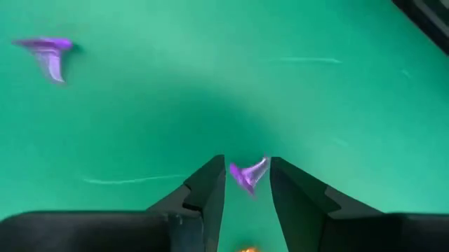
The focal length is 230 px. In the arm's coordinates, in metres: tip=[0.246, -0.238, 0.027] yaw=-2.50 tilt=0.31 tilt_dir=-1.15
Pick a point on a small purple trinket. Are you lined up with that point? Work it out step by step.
Small purple trinket: pixel (47, 48)
Where the gripper would land: (245, 159)
Error right in the image ≈ -0.097 m
Error up in the image ≈ 0.056 m
Image right, in the arm's axes = (cos(yaw), sin(yaw)) = (cos(-2.50), sin(-2.50)) = (-0.801, -0.598)
Image up, in the arm's axes = (-sin(yaw), cos(yaw)) = (0.598, -0.801)
Move = error right × image right + error up × image up = -0.097 × (-0.801, -0.598) + 0.056 × (0.598, -0.801) = (0.111, 0.013) m
Target = tip + move = (0.246, -0.238) + (0.111, 0.013) = (0.357, -0.225) m
Length of the move = √(0.111² + 0.013²) = 0.112 m
Lined up (within 0.02 m)? 0.112 ≥ 0.02, so no
